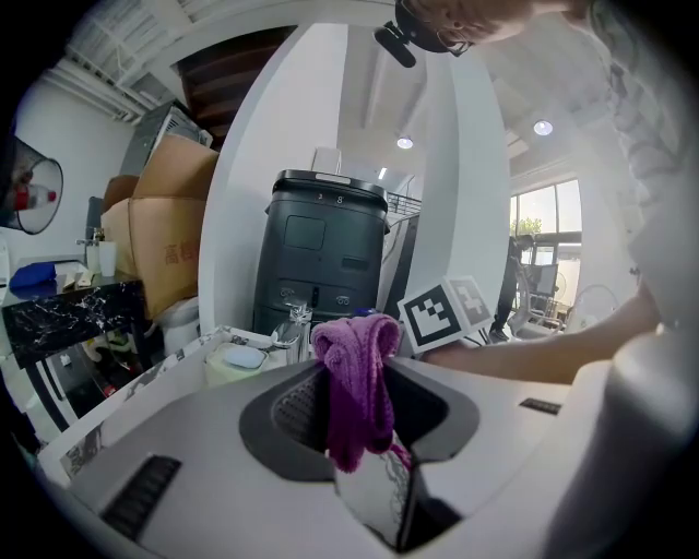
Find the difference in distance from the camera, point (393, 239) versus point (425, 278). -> around 567 mm
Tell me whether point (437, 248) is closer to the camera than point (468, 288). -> no
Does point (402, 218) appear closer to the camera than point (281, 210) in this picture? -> no
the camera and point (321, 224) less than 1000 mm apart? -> yes
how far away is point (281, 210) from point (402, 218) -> around 717 mm
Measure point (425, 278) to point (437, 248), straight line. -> around 101 mm
